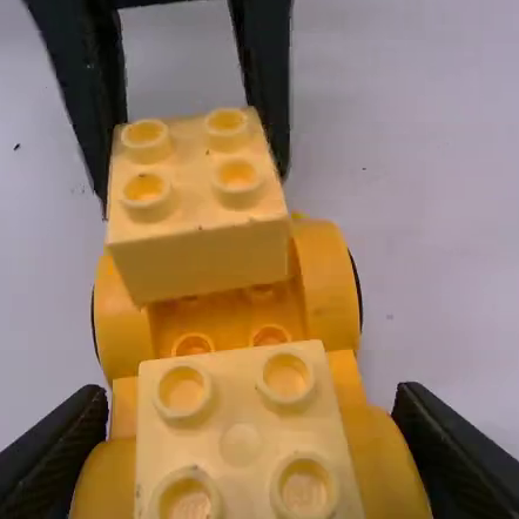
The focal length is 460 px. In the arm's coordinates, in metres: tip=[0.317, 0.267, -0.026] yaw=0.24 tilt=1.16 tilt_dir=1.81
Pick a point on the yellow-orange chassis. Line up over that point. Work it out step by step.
Yellow-orange chassis: pixel (230, 336)
Where the gripper would land: (258, 411)
Gap right in the image ≈ -0.006 m
Gap up in the image ≈ 0.014 m
Image right, in the arm's axes = (cos(yaw), sin(yaw)) = (cos(0.24), sin(0.24)) = (0.971, 0.238)
Image up, in the arm's axes = (-sin(yaw), cos(yaw)) = (-0.238, 0.971)
Move = gap right × image right + gap up × image up = -0.006 × (0.971, 0.238) + 0.014 × (-0.238, 0.971) = (-0.009, 0.012) m
Goal = tip + move = (0.317, 0.267) + (-0.009, 0.012) = (0.308, 0.279) m
Length of the move = √((-0.009)² + 0.012²) = 0.015 m
Lined up before the move (within 0.02 m)? 0.015 < 0.02, so yes
